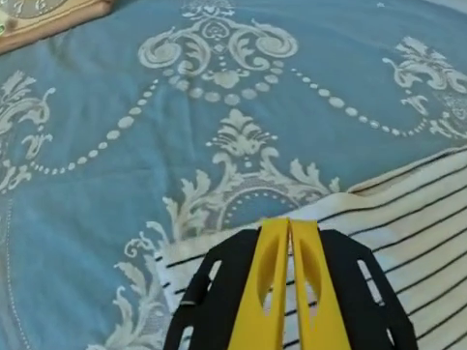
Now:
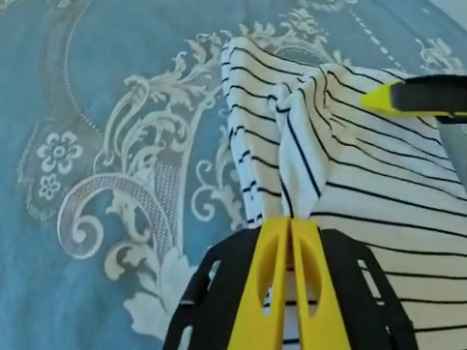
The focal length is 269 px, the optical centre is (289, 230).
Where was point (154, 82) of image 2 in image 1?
[112, 347]
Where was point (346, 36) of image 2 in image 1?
[300, 120]
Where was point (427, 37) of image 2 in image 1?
[394, 45]
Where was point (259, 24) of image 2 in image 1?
[188, 181]
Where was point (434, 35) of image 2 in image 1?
[400, 35]
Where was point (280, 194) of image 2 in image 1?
out of view
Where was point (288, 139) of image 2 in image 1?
out of view
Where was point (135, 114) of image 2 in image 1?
out of view
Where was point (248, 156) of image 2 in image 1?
out of view
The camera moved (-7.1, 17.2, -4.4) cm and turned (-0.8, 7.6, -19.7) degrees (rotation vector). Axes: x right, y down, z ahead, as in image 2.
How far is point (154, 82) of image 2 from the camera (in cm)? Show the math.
Match in image 1: (112, 347)
Lens distortion: too large to triangulate
Depth ≈ 20.7 cm
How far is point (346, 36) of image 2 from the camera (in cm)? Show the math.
Match in image 1: (300, 120)
Lens distortion: too large to triangulate
Depth ≈ 34.6 cm
